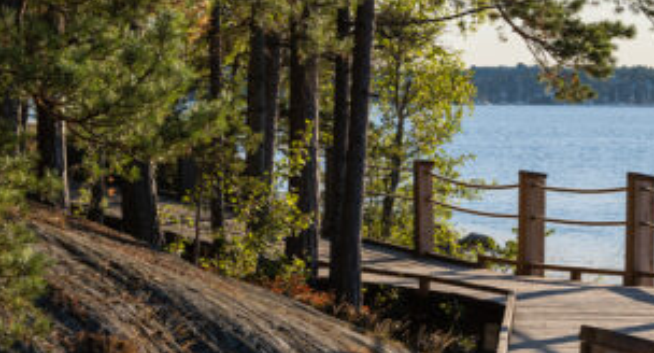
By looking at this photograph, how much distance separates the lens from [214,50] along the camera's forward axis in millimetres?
19801

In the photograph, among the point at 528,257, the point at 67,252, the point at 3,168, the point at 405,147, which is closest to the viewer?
the point at 3,168

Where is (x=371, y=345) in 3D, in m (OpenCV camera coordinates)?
(0.44, 1.71, 13.63)

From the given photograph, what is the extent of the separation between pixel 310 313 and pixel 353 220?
230cm

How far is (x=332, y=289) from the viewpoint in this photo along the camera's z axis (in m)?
16.5

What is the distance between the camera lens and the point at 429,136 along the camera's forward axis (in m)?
30.1

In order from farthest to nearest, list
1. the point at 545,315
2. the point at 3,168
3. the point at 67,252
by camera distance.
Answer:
the point at 545,315, the point at 67,252, the point at 3,168

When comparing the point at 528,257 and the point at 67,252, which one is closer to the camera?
the point at 67,252

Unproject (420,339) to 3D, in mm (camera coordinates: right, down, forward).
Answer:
(1098, 1914, 15867)

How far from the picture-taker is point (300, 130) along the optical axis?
19.7 meters

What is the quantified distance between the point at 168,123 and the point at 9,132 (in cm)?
124

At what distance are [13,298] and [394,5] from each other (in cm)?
1953

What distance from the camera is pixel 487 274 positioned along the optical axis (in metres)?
18.2

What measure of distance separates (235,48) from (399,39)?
277 cm

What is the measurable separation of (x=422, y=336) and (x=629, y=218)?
10.3 feet

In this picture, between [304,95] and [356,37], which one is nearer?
[356,37]

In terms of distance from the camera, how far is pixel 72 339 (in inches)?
436

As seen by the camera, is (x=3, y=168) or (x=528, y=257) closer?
(x=3, y=168)

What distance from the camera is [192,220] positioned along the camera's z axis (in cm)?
2146

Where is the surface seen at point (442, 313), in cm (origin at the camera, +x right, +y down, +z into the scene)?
(144, 172, 1695)

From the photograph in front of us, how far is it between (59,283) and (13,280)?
3.35m

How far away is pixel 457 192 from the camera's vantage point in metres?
25.5

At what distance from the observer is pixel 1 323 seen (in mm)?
8584
